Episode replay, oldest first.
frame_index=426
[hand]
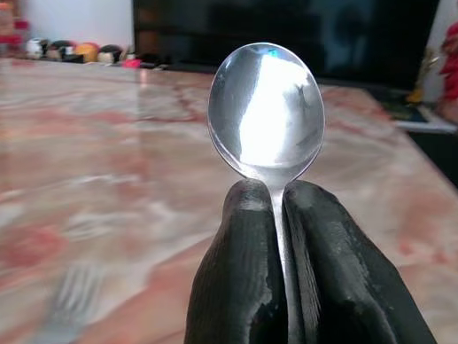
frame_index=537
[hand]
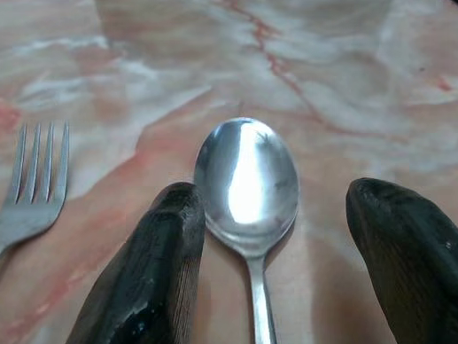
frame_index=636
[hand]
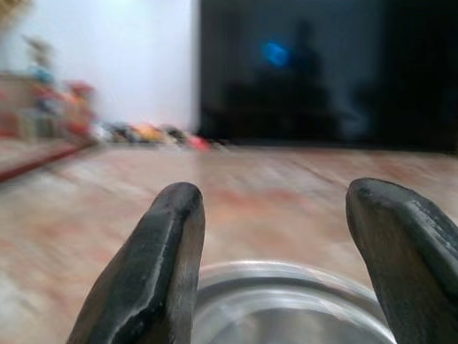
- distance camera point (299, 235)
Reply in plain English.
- I'd say 435 millimetres.
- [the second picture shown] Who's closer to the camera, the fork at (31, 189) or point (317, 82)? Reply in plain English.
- That's the fork at (31, 189).
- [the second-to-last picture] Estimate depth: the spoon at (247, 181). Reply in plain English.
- 139 millimetres.
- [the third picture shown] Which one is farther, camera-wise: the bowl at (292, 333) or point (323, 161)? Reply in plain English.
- Farther: point (323, 161)
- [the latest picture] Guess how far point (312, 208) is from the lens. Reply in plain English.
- Looks like 520 millimetres.
